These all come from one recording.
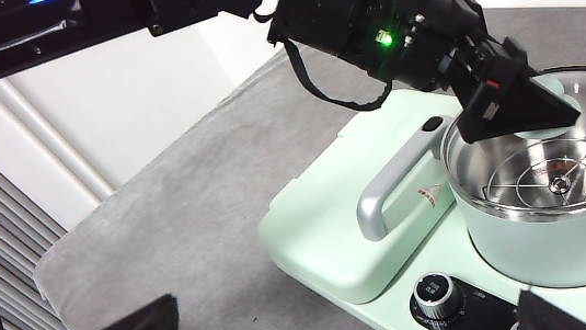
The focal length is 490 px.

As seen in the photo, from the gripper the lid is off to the right.
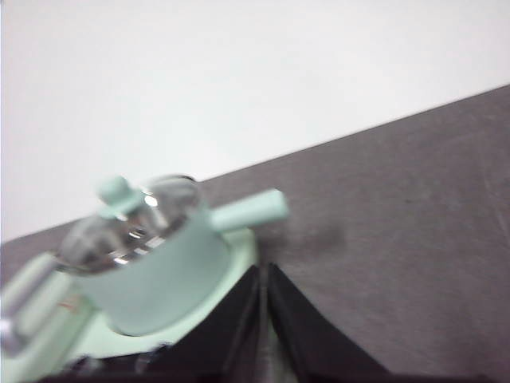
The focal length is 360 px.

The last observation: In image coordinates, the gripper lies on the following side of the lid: right.
